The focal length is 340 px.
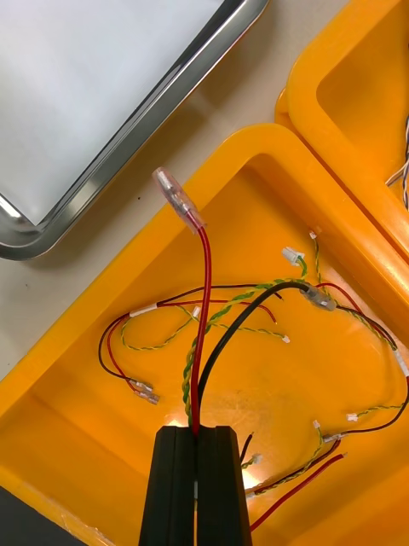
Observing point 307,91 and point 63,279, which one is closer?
point 307,91

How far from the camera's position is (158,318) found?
0.887 feet

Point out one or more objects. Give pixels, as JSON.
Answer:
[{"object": "red cable", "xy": [207, 281]}, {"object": "black cable", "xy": [239, 319]}]

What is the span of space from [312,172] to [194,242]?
104 millimetres

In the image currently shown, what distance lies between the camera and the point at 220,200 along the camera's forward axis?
0.24 meters

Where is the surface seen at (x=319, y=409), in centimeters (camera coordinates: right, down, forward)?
(10.8, 12.0, 29.3)

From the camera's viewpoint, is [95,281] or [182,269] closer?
[95,281]

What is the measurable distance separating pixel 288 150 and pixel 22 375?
21.0 cm

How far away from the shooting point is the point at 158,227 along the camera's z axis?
0.608 feet

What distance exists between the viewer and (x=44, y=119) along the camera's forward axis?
229 millimetres

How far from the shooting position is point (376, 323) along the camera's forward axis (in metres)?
0.27

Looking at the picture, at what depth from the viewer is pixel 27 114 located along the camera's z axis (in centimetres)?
22.8

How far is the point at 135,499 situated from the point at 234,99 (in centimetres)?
34.1

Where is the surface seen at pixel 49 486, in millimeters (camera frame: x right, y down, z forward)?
(-113, 164, 255)

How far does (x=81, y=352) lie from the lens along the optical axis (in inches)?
11.10

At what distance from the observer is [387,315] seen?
0.26 m

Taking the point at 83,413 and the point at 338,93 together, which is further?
the point at 83,413

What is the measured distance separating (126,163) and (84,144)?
47 millimetres
